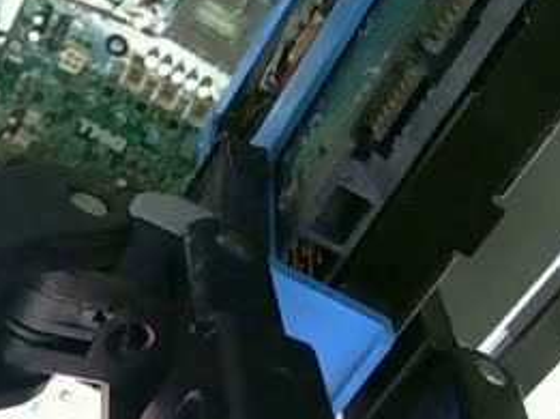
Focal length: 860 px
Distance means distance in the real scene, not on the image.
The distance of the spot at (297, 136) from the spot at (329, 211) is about 2.3 centimeters.
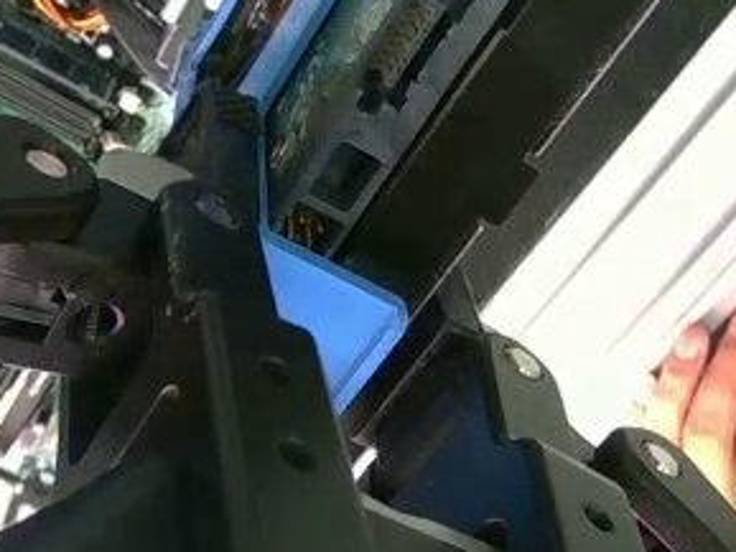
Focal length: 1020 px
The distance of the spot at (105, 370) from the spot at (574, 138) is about 15.5 centimeters.
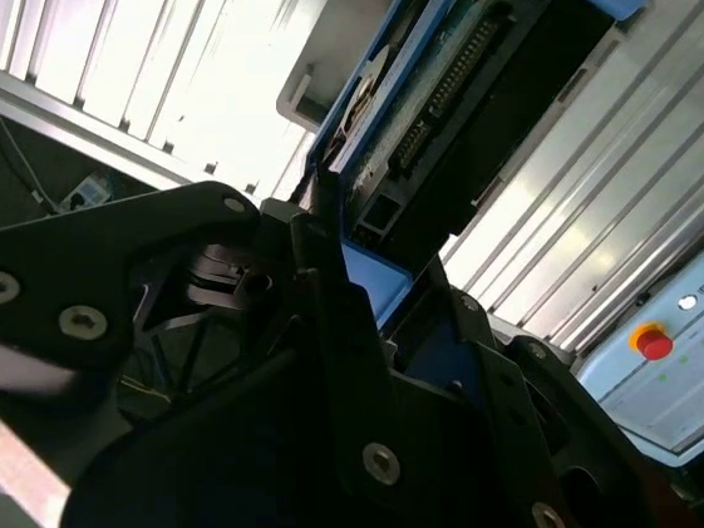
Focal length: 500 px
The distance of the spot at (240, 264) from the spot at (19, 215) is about 151.7 centimeters.
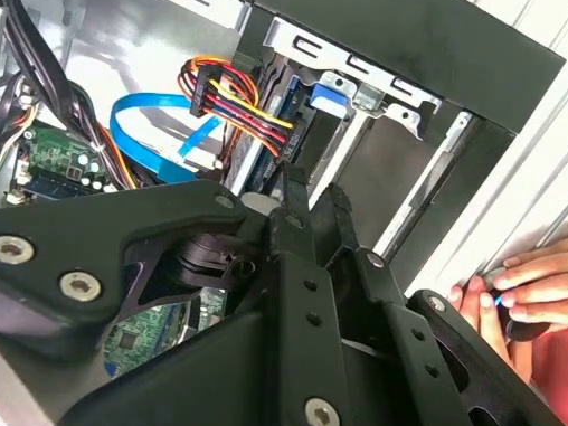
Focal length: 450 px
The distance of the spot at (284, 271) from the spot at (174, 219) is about 2.6 centimeters.
